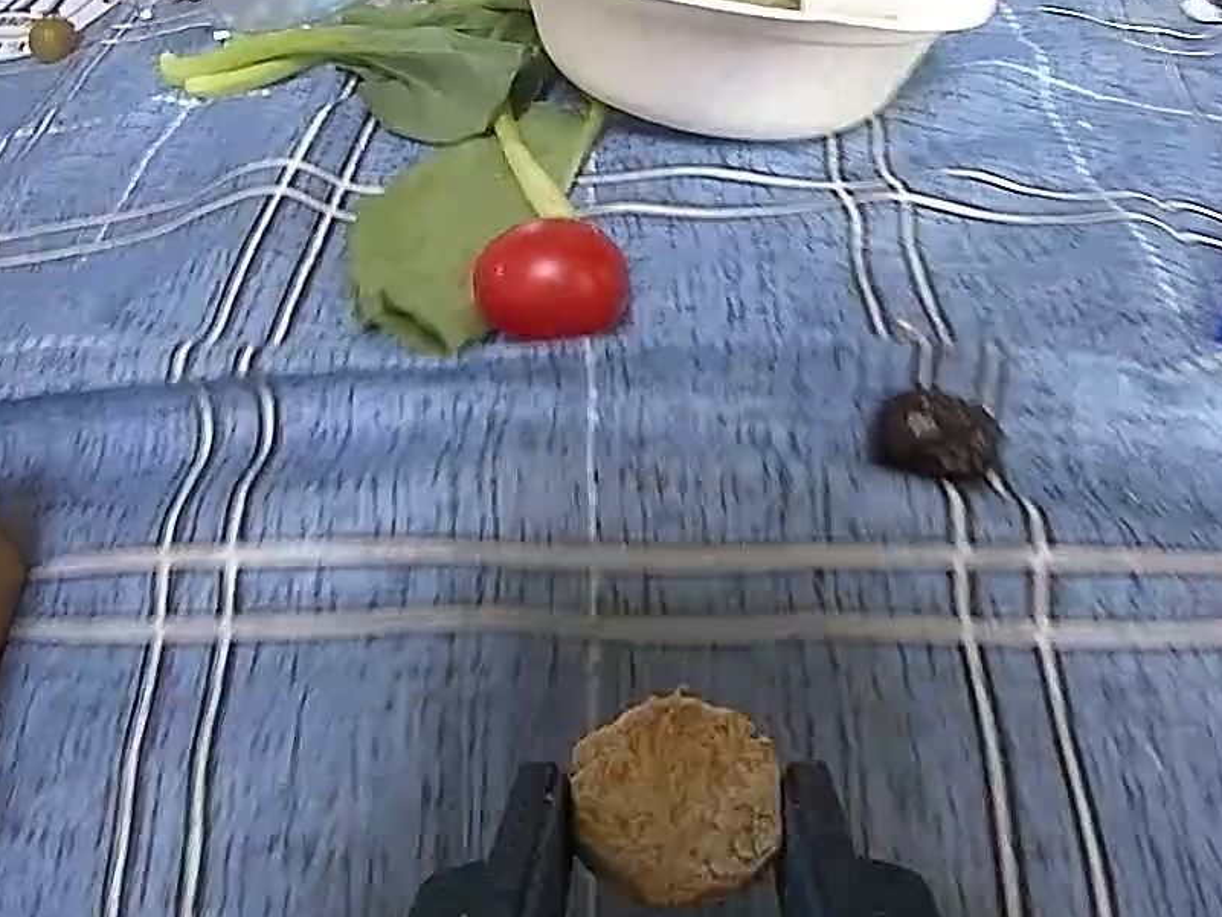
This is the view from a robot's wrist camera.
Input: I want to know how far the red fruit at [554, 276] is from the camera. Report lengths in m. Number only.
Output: 0.189
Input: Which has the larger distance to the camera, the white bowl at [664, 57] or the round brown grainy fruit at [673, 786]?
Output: white bowl
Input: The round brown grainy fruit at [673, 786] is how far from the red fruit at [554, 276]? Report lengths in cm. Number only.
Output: 11.7
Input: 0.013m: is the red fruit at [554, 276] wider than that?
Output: Yes
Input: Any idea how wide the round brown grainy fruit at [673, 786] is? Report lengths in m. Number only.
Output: 0.025
